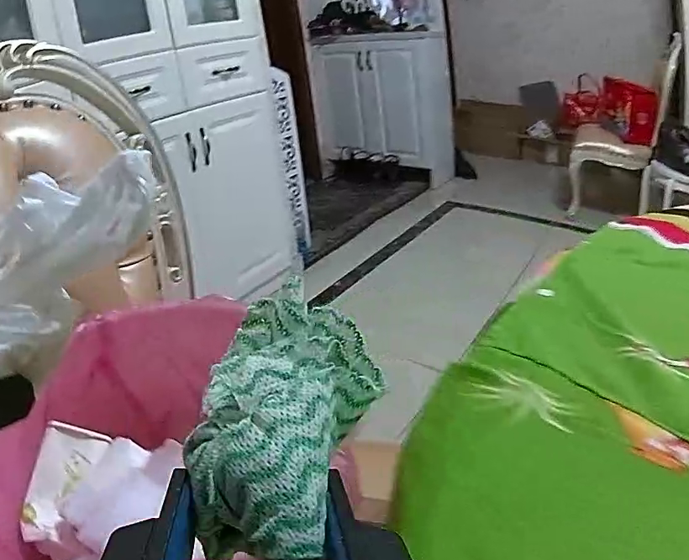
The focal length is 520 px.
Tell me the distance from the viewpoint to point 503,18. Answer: around 3.5 m
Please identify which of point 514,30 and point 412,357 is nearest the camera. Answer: point 412,357
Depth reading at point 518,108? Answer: around 3.7 m
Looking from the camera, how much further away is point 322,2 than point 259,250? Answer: around 1.3 m
